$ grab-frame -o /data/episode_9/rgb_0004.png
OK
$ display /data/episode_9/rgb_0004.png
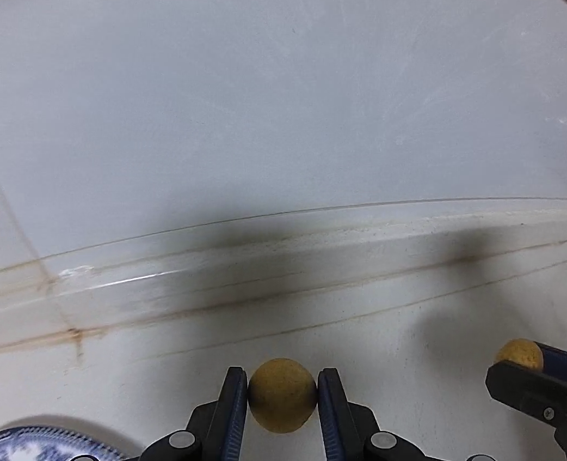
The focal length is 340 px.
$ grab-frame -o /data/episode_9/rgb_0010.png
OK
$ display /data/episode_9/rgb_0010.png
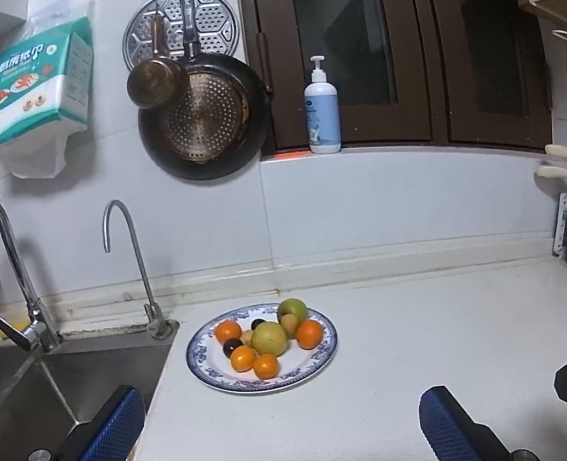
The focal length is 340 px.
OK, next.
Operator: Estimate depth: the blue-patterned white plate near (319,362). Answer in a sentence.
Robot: Along the camera's viewing axis, the blue-patterned white plate near (319,362) is 399 mm out.
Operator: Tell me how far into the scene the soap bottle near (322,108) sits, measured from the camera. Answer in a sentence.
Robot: The scene depth at the soap bottle near (322,108) is 572 mm.
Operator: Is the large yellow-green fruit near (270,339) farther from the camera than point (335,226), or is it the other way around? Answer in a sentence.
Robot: Of the large yellow-green fruit near (270,339) and point (335,226), the one with the larger depth is point (335,226).
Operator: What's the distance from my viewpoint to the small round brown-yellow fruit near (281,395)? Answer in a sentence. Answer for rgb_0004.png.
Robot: Along the camera's viewing axis, the small round brown-yellow fruit near (281,395) is 106 mm out.
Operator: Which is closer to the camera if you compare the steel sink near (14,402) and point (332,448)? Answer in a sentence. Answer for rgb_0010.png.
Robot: Comparing how far the steel sink near (14,402) and point (332,448) are from the camera, the nearer is point (332,448).
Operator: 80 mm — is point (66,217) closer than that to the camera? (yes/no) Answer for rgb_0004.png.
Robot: no
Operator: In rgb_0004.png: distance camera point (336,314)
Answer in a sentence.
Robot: The camera's distance to point (336,314) comes out to 224 mm.
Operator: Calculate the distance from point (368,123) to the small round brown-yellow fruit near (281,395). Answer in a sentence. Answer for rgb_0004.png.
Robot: The distance of point (368,123) from the small round brown-yellow fruit near (281,395) is about 137 mm.
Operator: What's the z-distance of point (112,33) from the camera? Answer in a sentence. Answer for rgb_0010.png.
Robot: Point (112,33) has a depth from the camera of 491 mm.
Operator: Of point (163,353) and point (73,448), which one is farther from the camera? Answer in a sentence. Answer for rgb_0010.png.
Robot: Of point (73,448) and point (163,353), the one farther from the camera is point (163,353).
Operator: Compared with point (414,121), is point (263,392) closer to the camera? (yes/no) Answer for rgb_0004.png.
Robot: yes
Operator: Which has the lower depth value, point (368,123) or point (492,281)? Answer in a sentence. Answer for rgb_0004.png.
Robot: Of point (368,123) and point (492,281), the lower depth value goes to point (368,123).
